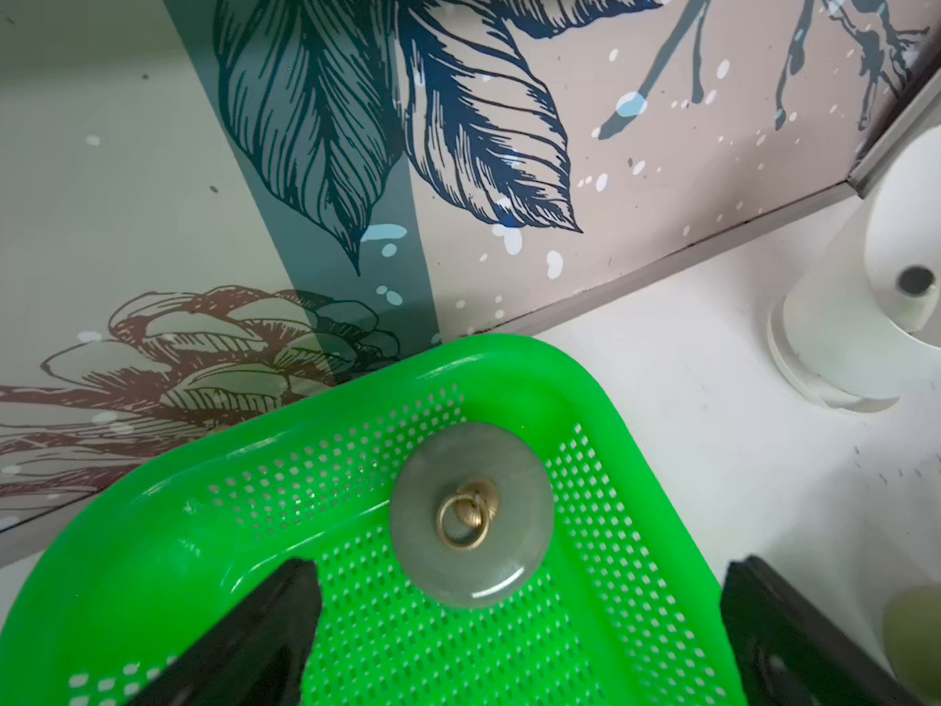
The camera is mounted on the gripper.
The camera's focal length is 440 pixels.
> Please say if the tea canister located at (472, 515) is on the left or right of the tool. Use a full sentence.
The tea canister located at (472, 515) is positioned to the gripper's left.
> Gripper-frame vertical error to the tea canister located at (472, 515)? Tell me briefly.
Move the gripper 7.8 cm down.
